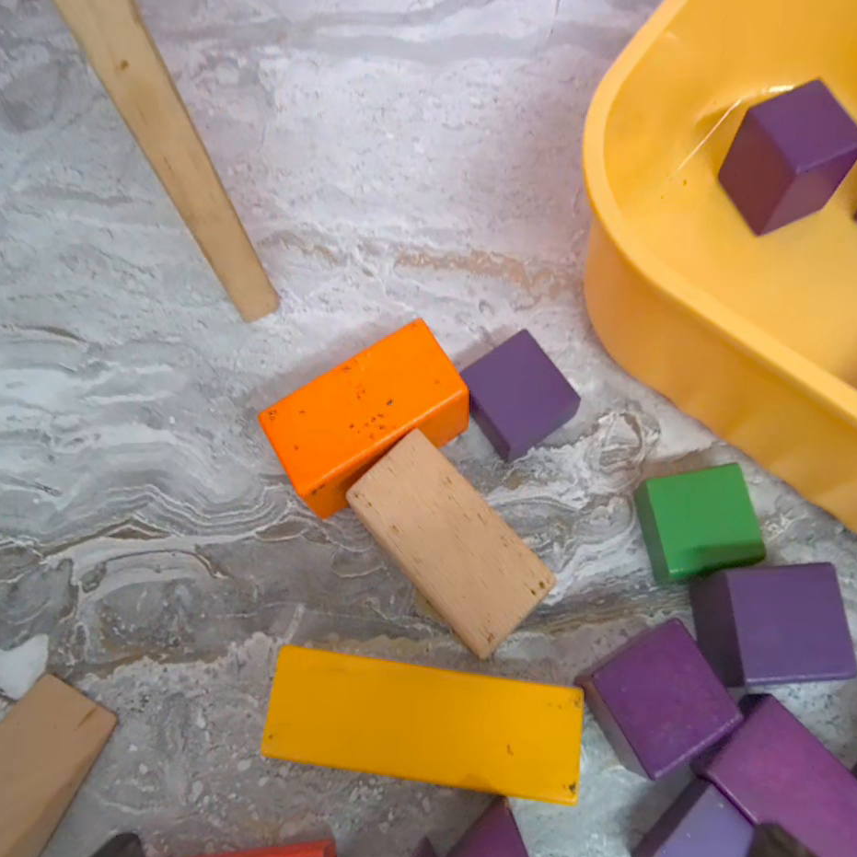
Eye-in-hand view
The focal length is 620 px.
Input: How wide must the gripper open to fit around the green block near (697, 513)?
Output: about 0.033 m
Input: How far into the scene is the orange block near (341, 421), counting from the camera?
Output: about 0.186 m
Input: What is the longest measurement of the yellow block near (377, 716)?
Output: about 0.089 m
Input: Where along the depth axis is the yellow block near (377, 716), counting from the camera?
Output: about 0.178 m
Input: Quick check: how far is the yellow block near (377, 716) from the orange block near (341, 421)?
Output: about 0.082 m
